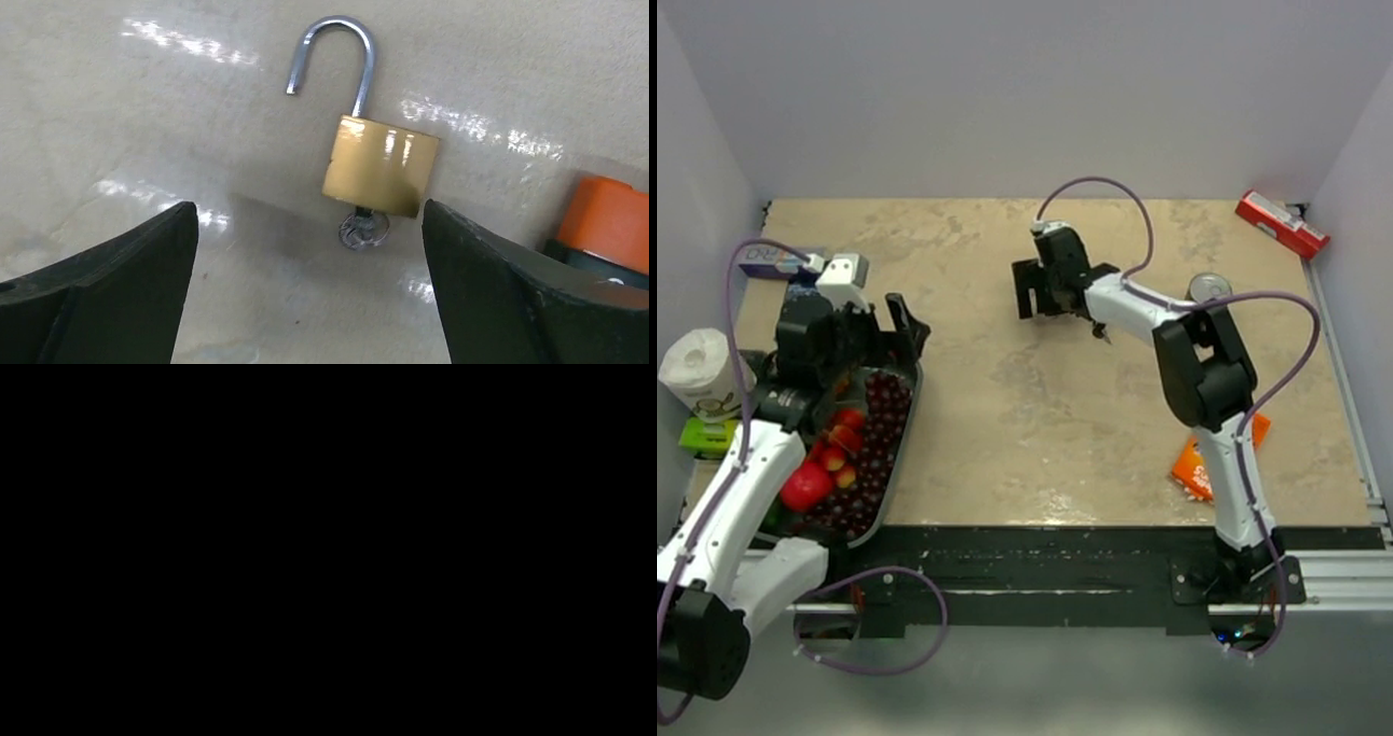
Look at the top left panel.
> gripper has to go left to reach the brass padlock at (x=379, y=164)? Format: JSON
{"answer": false}
